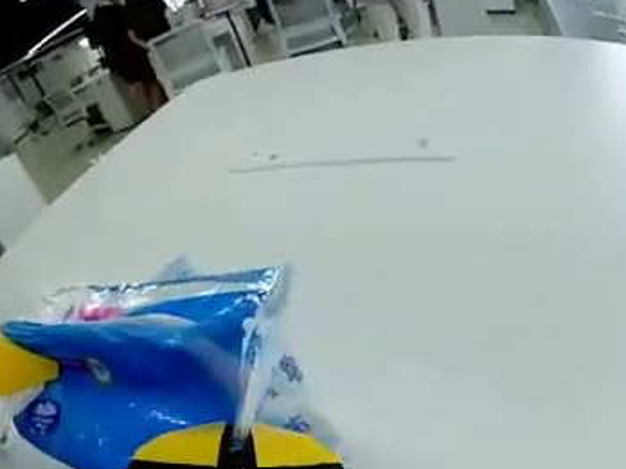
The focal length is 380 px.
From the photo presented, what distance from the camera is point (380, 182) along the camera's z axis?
1.324 feet

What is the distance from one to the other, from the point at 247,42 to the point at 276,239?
360.6 centimetres

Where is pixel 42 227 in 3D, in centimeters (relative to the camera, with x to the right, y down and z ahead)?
(-50.3, -2.1, 58.5)

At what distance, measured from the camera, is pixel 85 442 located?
112 mm

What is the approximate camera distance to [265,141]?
0.57m

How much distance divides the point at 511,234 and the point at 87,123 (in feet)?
15.94

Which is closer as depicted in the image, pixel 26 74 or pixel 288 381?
pixel 288 381

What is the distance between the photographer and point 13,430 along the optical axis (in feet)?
0.77

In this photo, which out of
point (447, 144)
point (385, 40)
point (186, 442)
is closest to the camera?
point (186, 442)

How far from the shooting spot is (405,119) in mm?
510

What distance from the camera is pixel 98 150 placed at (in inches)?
143.50

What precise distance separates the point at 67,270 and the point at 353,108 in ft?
1.60

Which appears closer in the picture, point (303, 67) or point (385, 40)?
point (303, 67)

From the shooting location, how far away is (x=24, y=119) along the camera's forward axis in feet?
14.20

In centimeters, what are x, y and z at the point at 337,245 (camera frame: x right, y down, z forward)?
(2.2, 0.9, 34.2)

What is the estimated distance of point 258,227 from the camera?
394 millimetres

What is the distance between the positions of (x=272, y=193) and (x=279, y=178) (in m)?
0.03

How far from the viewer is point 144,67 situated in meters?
2.89

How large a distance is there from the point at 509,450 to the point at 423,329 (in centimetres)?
10.5

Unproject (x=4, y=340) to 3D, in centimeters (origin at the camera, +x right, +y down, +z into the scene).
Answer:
(-13.7, 4.8, 12.5)

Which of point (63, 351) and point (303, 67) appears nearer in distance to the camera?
point (63, 351)

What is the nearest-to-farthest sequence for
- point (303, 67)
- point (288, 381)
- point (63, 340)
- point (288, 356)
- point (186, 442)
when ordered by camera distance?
1. point (186, 442)
2. point (63, 340)
3. point (288, 381)
4. point (288, 356)
5. point (303, 67)

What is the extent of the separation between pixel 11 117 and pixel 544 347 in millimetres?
6341
